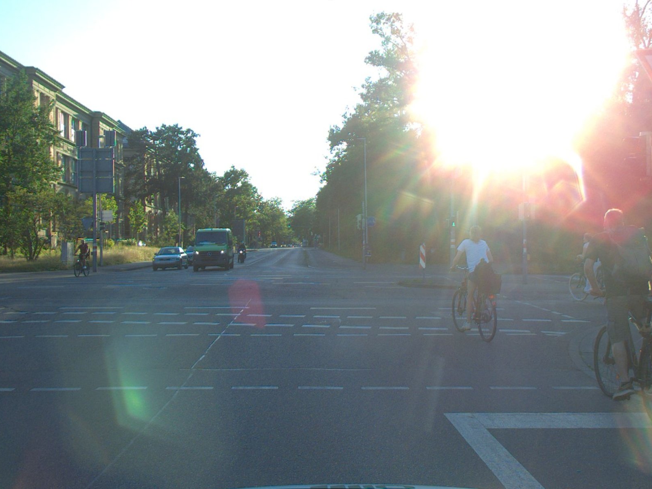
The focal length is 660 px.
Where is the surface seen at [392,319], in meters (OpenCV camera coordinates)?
(1.33, 1.42, 13.14)

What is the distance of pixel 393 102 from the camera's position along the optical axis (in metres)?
46.4

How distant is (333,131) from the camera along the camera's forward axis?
52.7 metres

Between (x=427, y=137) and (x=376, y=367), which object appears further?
(x=427, y=137)

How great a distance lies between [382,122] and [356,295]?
32221 mm

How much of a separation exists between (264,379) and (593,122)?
158ft

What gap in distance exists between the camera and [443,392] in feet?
22.5

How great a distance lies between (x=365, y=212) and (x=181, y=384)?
1616 inches

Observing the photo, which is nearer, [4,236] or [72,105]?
[4,236]

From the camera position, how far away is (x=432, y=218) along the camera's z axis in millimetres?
43444

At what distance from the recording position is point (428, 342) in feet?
33.6

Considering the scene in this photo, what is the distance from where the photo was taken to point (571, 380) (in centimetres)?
744

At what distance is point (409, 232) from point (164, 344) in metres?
35.9

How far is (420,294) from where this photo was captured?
1914 cm

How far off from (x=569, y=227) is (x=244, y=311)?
30.6 meters

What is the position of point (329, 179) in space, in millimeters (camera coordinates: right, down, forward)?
(225, -4731, 50441)

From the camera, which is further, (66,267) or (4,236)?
(4,236)

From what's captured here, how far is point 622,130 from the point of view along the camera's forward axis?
1492 inches

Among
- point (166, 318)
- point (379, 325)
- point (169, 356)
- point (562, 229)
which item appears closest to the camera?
point (169, 356)

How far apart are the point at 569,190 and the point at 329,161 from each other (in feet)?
70.2

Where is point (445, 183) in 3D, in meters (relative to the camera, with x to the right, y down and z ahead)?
(7.52, -3.66, 41.51)

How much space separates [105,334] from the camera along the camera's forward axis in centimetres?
1114

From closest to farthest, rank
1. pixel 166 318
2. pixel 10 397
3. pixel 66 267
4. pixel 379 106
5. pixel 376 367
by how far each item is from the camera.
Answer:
pixel 10 397 → pixel 376 367 → pixel 166 318 → pixel 66 267 → pixel 379 106
